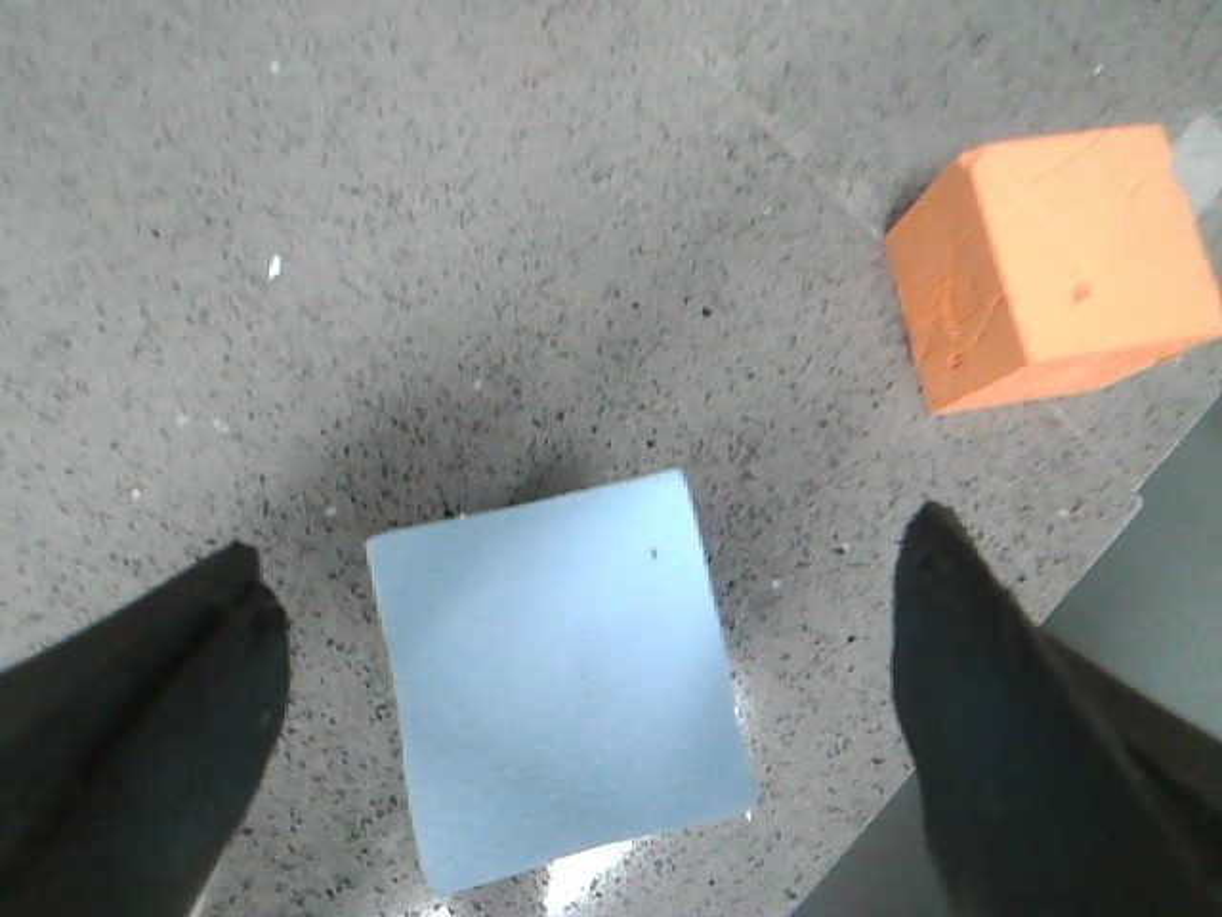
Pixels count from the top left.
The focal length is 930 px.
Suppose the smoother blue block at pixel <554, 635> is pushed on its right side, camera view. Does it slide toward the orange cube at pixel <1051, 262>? no
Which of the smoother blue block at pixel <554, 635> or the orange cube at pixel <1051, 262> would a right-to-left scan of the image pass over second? the smoother blue block
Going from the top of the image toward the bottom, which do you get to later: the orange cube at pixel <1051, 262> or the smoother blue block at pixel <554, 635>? the smoother blue block
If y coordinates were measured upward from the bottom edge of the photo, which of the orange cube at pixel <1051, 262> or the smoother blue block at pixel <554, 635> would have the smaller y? the smoother blue block
